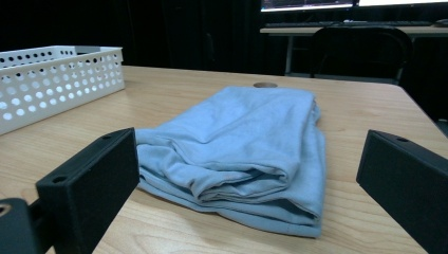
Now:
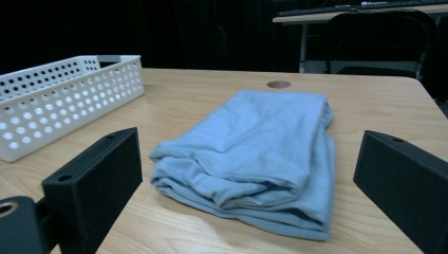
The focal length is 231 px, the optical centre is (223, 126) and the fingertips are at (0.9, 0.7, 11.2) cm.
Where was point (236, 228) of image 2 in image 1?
[215, 223]
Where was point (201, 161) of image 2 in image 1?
[179, 149]
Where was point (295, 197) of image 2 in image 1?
[284, 186]
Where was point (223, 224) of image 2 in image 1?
[201, 220]
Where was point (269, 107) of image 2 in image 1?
[256, 99]
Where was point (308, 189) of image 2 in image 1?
[298, 180]
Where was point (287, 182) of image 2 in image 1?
[276, 168]
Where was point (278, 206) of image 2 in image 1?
[264, 197]
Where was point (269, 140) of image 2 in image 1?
[256, 131]
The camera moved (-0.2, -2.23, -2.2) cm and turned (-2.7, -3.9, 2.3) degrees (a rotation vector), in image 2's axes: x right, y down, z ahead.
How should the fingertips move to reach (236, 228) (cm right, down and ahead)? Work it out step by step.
Match in image 1: (215, 223)
Lens distortion: small
Without the rotation = (215, 223) rotated by (2.7, 3.9, -2.3) degrees = (234, 210)
Parallax in y = 210 - 228 = -18 px
Pixels from centre = 210 - 126 = 84 px
Depth = (focal length × move down - pixels from centre × move ahead) / parallax = (231 × (-2.23) - 84 × (-2.2)) / (-18) = (-515.13 - (-184.8)) / (-18) = -330.33 / (-18) = 18.4 cm
Right of the camera = (x - centre x) × depth / focal length = (236 - 223) × 18.4 / 231 = 1.0 cm
Down from the camera = (y - centre y) × depth / focal length = (228 - 126) × 18.4 / 231 = 8.1 cm
Offset = (right, down, depth) - fingertips = (1.0, 8.1, 18.4) - (0.9, 0.7, 11.2) = (0.1, 7.4, 7.2) cm
Between the fingers? no
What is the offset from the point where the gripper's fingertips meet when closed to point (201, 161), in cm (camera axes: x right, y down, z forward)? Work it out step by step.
Match in image 1: (179, 149)
Lens distortion: small
Without the rotation = (179, 149) rotated by (2.7, 3.9, -2.3) degrees = (196, 139)
Parallax in y = 139 - 161 = -22 px
Pixels from centre = 139 - 126 = 13 px
Depth = (focal length × move down - pixels from centre × move ahead) / parallax = (231 × (-2.23) - 13 × (-2.2)) / (-22) = (-515.13 - (-28.6)) / (-22) = -486.53 / (-22) = 22.1 cm
Right of the camera = (x - centre x) × depth / focal length = (201 - 223) × 22.1 / 231 = -2.1 cm
Down from the camera = (y - centre y) × depth / focal length = (161 - 126) × 22.1 / 231 = 3.3 cm
Offset = (right, down, depth) - fingertips = (-2.1, 3.3, 22.1) - (0.9, 0.7, 11.2) = (-3.0, 2.6, 10.9) cm
Between the fingers? no
